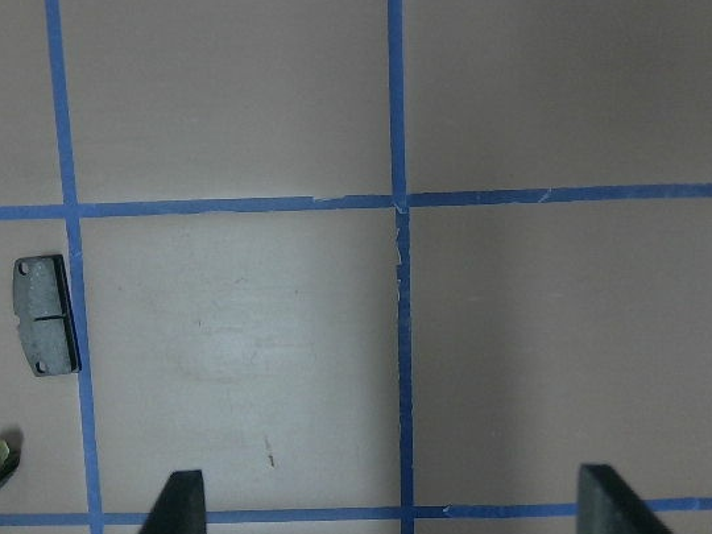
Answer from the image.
The point at [414, 285] is less than 800 millimetres from camera, true?
=> Yes
What distance is the point at [624, 170] from the camera at? Roughly is fine.
=> Approx. 441 millimetres
Estimate how far the point at [371, 257] lies from the point at [452, 211] in the physical scene. Roughly is fine.
=> Approx. 68 millimetres
How far is the point at [75, 235] away from the point at [605, 381]? Roughly is fine.
=> Approx. 407 millimetres
What is the depth value of the point at [452, 211]? Roughly is fine.
=> Approx. 444 millimetres
Now find how far the point at [182, 528] is from the point at [624, 170]. Roughly is fine.
=> Approx. 408 millimetres
camera distance: the point at [182, 528] less than the point at [371, 257]?
=> Yes
I want to know how far the point at [75, 235] is from the camera. Roughly is fine.
=> Approx. 443 millimetres
